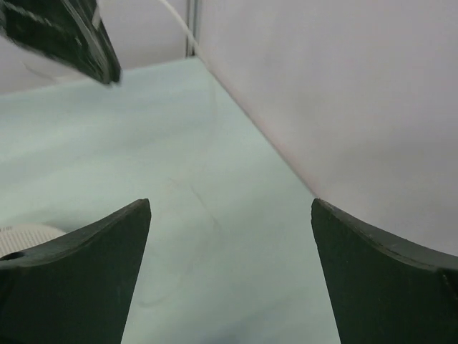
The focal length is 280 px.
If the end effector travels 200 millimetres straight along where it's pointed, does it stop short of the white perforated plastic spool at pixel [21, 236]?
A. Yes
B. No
B.
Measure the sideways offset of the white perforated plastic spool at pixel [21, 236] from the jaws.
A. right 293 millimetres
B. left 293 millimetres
B.
